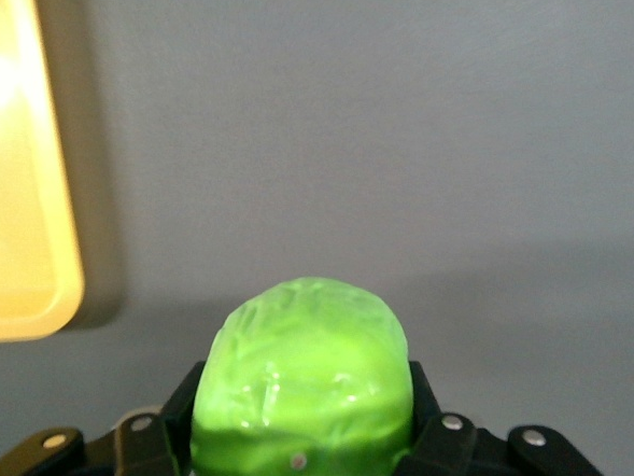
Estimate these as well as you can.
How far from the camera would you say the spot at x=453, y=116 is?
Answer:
It's 27.6 cm away.
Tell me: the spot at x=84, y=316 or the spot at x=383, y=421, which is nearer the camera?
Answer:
The spot at x=383, y=421 is nearer.
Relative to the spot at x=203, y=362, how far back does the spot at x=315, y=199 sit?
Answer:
The spot at x=315, y=199 is 13.1 cm farther back.
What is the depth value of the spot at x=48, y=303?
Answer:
Maybe 27.8 cm.
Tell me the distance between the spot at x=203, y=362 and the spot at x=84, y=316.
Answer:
Best guess: 18.9 cm.
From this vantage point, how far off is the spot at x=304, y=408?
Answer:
Roughly 11.6 cm.
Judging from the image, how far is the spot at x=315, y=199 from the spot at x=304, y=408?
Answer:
Straight line: 18.5 cm.
